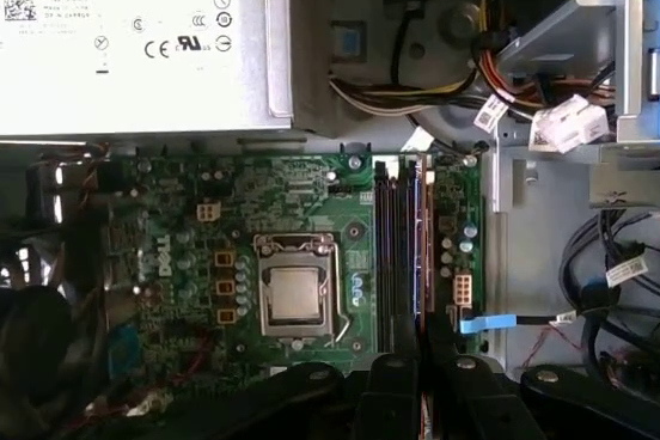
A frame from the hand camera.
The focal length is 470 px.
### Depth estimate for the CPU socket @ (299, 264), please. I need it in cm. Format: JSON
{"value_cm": 29.8}

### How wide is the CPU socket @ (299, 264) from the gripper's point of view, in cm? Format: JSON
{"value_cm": 4.9}

